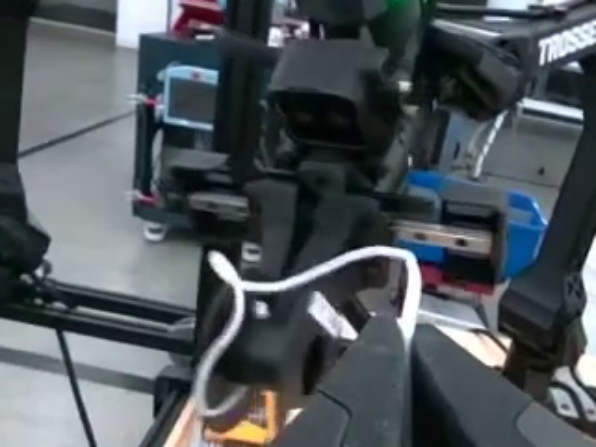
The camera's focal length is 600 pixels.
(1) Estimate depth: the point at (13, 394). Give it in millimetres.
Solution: 1658 mm
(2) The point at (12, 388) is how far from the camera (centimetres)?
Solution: 167.9 cm
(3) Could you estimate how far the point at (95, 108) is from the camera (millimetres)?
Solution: 4332 mm
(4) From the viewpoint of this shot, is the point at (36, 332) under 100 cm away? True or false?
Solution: false
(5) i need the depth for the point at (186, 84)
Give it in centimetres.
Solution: 231.8 cm
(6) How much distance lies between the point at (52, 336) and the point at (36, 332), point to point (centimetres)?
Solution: 5.6 cm
